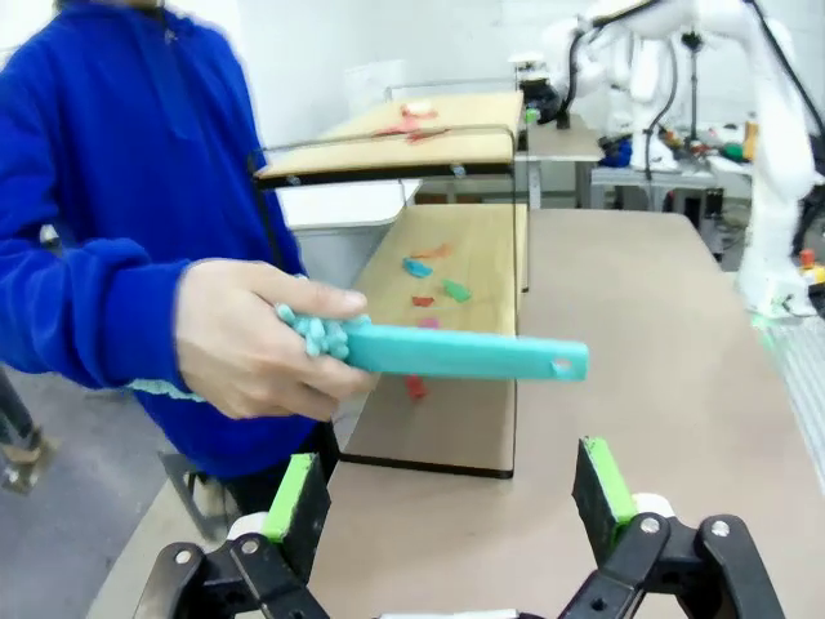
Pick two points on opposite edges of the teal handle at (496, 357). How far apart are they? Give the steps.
True size ≈ 13.9 cm
Opposite edges: (348, 346), (588, 364)
Size in the image = sqrt((588 - 348)^2 + (364 - 346)^2) = 241 px
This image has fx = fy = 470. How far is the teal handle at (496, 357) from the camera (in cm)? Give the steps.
Distance from the camera = focal length * true size / size in the image = 470 * 13.9 / 241 = 27.1 cm
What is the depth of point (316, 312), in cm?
25.7
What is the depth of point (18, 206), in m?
0.292
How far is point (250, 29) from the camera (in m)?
1.720
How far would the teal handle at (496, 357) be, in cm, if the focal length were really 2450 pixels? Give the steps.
Distance from the camera = focal length * true size / size in the image = 2450 * 13.9 / 241 = 141.3 cm
